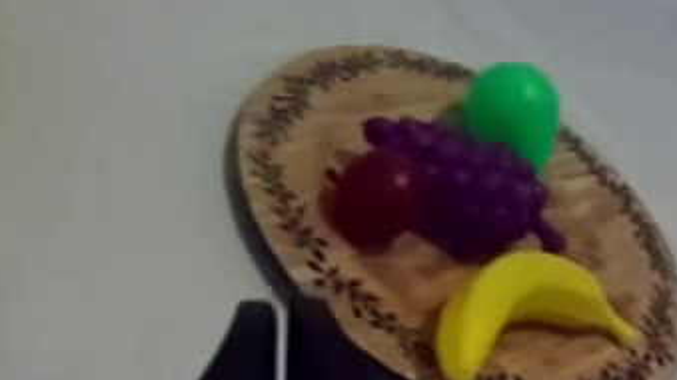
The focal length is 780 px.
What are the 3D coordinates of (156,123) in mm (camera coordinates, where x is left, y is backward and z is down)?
(108, -453, -40)

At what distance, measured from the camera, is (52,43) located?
472 millimetres

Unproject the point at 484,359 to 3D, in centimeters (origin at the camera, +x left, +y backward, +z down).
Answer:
(-7.6, -39.1, 8.7)

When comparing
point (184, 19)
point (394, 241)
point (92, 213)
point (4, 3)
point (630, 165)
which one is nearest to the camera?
point (92, 213)

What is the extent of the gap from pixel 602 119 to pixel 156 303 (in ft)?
1.546

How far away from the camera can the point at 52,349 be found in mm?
313

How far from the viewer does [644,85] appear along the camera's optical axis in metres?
0.784

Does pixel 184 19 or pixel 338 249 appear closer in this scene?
pixel 338 249

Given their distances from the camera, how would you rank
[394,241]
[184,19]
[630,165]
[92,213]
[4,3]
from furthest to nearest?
[630,165] → [184,19] → [4,3] → [394,241] → [92,213]

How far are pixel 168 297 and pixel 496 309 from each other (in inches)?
6.34

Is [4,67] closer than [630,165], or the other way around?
[4,67]

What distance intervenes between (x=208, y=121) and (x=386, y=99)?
0.140 meters

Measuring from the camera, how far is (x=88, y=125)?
430mm

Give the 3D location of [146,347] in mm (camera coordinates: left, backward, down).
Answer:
(85, -334, 70)

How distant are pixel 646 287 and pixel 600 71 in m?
0.329

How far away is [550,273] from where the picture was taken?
0.420m

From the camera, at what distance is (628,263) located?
510 mm

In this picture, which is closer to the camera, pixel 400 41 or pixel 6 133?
pixel 6 133

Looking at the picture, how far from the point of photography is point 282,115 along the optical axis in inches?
19.03

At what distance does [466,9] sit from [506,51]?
6.7 cm

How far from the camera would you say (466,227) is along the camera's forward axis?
1.472 feet

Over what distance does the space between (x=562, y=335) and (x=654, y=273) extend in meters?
0.120

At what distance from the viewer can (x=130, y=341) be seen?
33.3 centimetres
